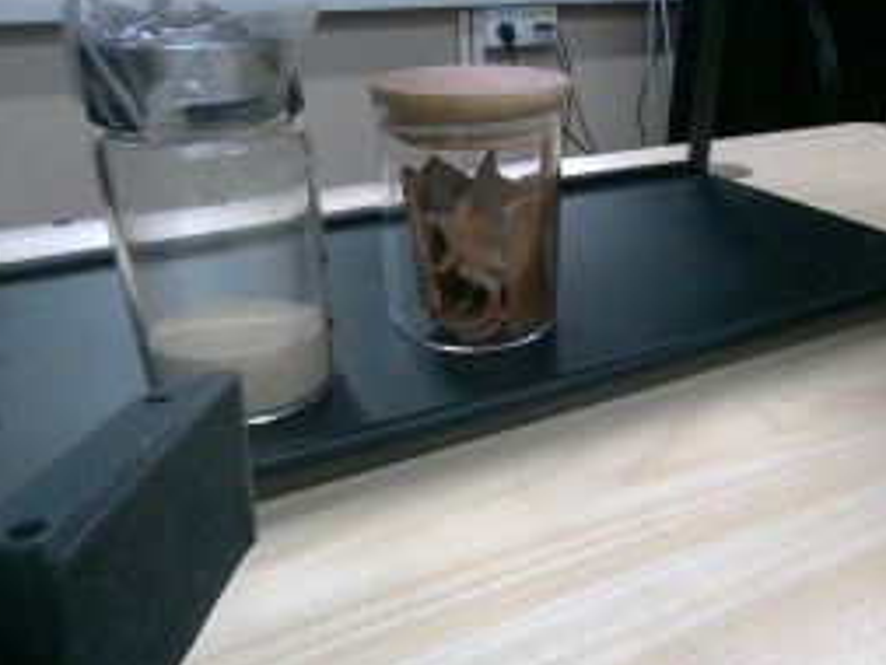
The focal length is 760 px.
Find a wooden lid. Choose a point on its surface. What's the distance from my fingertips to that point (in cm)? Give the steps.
Where the fingertips would meet: at (579, 397), depth: about 11.4 cm
Wooden lid: at (471, 92), depth: about 23.3 cm
Forward = object depth - fingertip depth = 23.3 - 11.4 = 11.9 cm
Right of the fingertips: about -2.3 cm
Down from the fingertips: about -8.6 cm
Total distance = sqrt(forward^2 + right^2 + down^2) = sqrt(11.9^2 + (-2.3)^2 + (-8.6)^2) = 14.9 cm
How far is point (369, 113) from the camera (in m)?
1.624
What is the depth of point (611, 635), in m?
0.170
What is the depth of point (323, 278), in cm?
23.4
